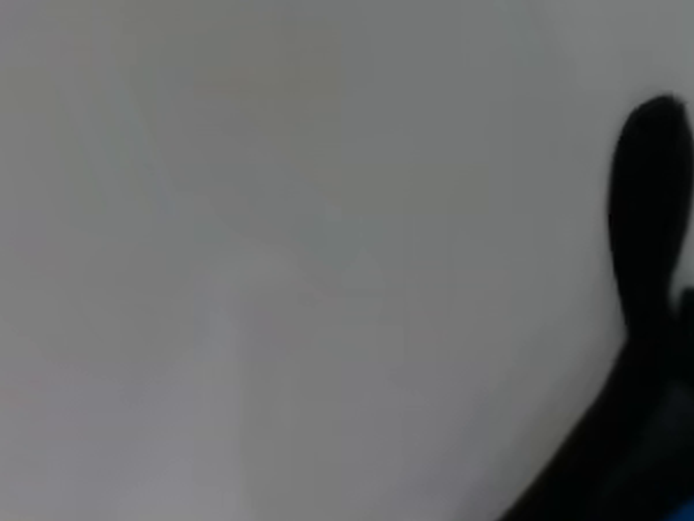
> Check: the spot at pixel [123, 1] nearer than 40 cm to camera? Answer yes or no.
yes
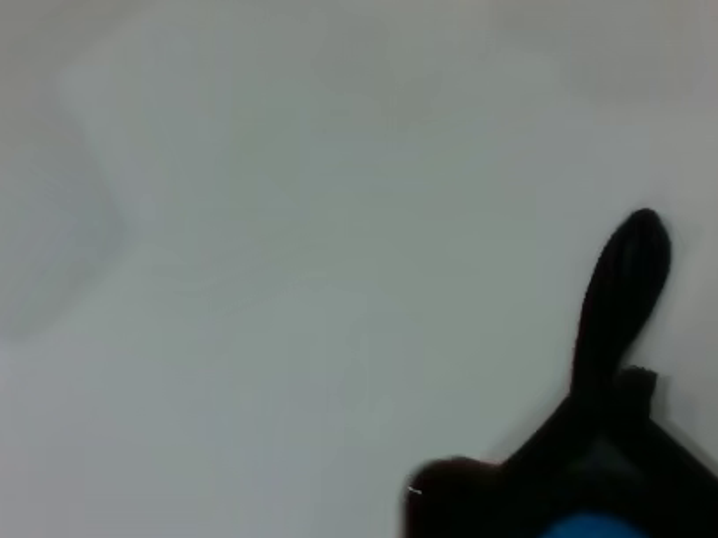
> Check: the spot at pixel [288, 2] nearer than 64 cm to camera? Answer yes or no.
yes
